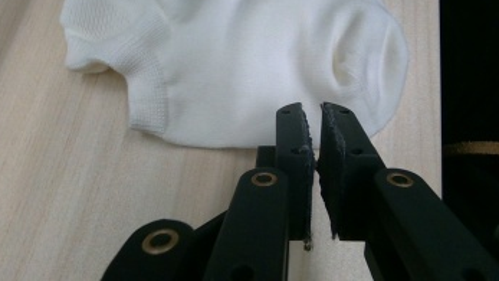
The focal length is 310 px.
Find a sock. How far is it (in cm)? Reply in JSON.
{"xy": [253, 58], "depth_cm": 13.7}
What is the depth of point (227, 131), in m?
0.128
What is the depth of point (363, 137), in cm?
8.2
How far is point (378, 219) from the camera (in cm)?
6.9
